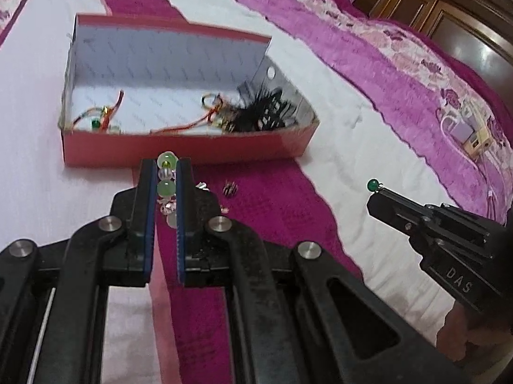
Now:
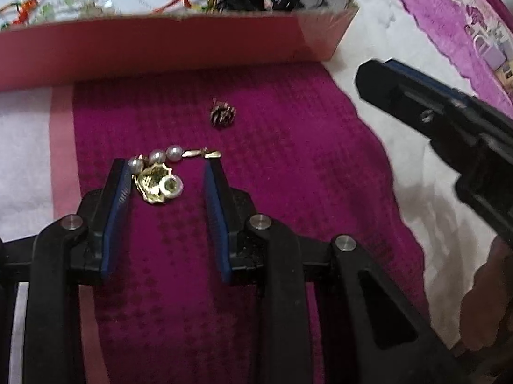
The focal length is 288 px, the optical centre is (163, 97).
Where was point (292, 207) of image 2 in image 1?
[268, 238]
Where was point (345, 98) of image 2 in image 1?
[307, 181]
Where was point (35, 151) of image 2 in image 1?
hidden
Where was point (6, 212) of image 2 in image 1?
hidden
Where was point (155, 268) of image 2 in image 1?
hidden
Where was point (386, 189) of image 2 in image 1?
[330, 232]
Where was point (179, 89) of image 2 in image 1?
[206, 175]
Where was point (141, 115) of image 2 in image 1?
hidden
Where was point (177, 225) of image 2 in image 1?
hidden
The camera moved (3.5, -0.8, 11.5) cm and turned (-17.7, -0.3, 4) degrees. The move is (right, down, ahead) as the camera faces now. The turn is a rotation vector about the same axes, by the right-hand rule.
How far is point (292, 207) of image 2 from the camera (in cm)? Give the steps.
In image 1: (268, 238)
Lens distortion: too large to triangulate
Depth ≈ 11.6 cm
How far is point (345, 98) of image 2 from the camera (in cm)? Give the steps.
In image 1: (307, 181)
Lens distortion: too large to triangulate
Depth ≈ 16.7 cm
